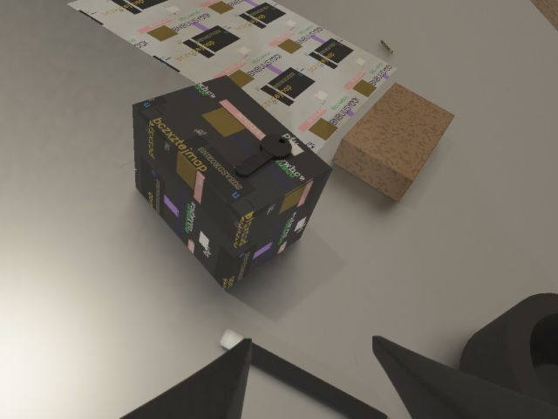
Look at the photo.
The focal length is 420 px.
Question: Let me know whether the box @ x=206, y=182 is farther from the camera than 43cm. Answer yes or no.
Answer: no

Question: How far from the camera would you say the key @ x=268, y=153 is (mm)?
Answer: 240mm

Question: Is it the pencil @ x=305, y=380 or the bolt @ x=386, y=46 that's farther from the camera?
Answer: the bolt

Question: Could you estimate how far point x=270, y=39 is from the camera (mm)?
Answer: 472mm

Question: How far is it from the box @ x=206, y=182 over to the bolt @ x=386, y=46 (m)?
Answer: 0.393m

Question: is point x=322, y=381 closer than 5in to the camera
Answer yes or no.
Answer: no

